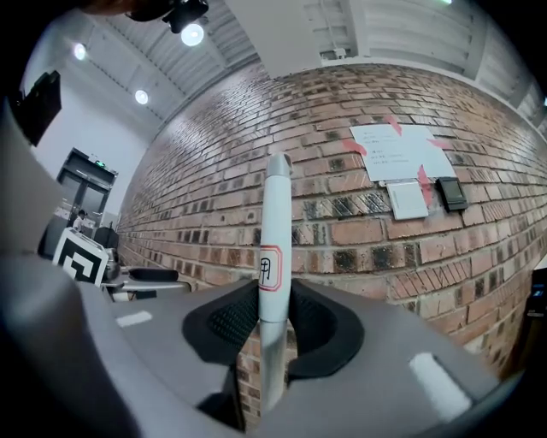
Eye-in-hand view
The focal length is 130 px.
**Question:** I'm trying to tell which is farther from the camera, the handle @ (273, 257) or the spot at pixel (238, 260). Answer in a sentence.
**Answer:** Out of the handle @ (273, 257) and the spot at pixel (238, 260), the one further from the camera is the spot at pixel (238, 260).

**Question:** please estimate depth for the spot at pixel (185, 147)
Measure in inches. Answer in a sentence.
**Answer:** The depth of the spot at pixel (185, 147) is 32.9 in.

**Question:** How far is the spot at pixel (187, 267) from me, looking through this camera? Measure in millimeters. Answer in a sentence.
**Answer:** The camera sees the spot at pixel (187, 267) at a depth of 412 mm.

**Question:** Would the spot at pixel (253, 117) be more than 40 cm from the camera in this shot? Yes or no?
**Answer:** Yes.

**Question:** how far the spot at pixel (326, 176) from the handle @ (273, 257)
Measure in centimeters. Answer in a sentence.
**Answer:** The vector from the spot at pixel (326, 176) to the handle @ (273, 257) has a length of 28.9 cm.

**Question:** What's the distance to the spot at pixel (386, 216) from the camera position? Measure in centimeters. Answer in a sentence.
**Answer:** The depth of the spot at pixel (386, 216) is 22.8 cm.

